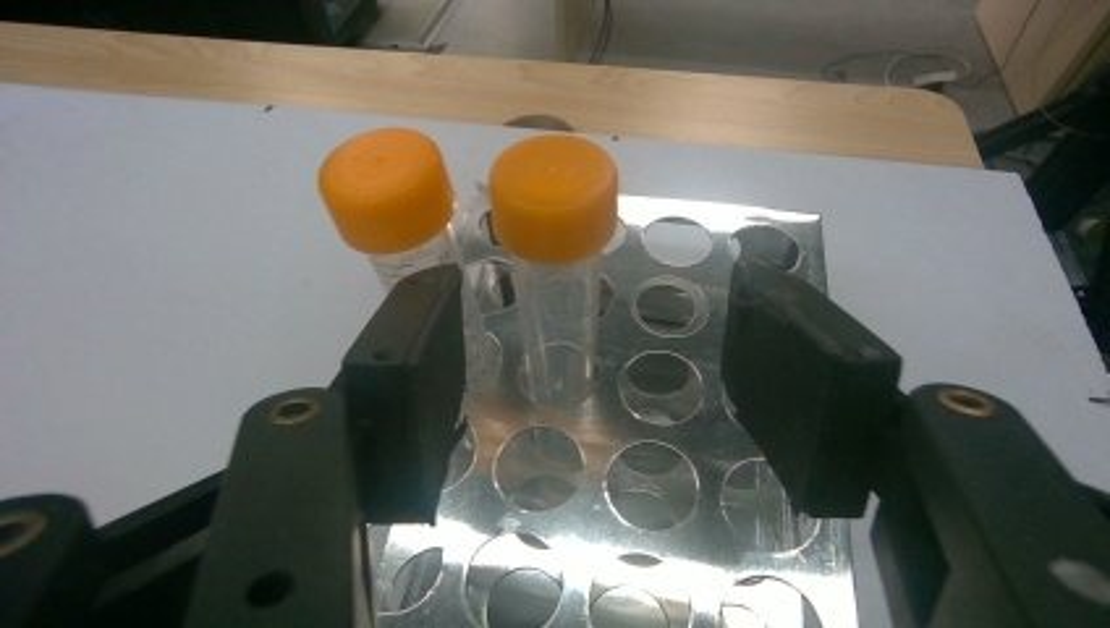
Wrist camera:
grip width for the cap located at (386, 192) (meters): 0.019
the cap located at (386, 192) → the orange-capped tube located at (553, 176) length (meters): 0.027
